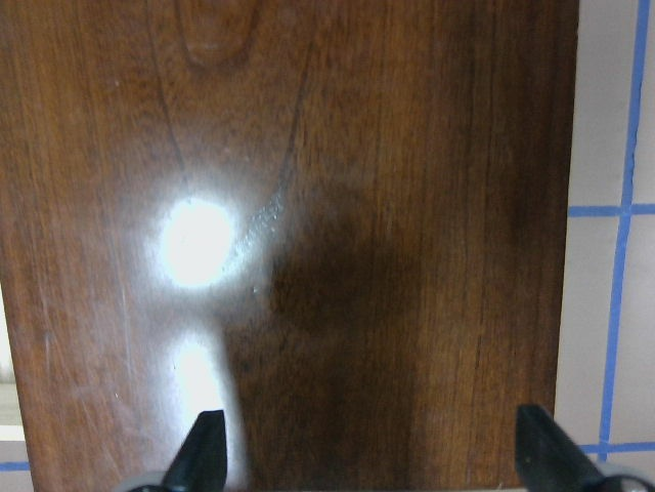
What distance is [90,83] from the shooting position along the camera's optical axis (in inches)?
7.89

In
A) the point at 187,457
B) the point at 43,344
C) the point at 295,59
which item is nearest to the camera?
the point at 187,457

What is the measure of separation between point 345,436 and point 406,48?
18.2 cm

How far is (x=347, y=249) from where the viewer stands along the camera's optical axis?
218 millimetres

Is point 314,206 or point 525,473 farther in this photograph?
point 314,206

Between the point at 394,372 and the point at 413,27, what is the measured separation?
15.6cm

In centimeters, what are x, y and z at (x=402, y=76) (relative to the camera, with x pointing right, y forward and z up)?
(2.9, 20.6, 7.2)

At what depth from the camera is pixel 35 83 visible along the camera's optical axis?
0.655 feet

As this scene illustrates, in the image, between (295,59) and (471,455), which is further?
(471,455)

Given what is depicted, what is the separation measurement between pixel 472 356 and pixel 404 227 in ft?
0.235

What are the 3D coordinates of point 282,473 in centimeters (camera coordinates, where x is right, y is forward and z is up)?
(-2.6, 23.9, -11.4)

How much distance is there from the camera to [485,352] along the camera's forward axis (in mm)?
230

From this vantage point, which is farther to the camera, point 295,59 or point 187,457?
point 295,59

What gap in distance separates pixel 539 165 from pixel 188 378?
19.0 centimetres

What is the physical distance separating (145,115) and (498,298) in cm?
17.8

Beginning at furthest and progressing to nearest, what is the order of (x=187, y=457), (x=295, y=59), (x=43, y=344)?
(x=43, y=344)
(x=295, y=59)
(x=187, y=457)

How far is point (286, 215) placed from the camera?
21.4 cm

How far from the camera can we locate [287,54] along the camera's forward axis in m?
0.202

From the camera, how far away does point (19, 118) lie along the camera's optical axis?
7.96 inches

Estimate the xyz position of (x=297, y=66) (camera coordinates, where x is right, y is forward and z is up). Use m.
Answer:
(-0.016, 0.203, 0.076)

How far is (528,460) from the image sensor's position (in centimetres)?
13.2

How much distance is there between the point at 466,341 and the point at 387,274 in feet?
0.167

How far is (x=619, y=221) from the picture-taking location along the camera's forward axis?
1.439 feet
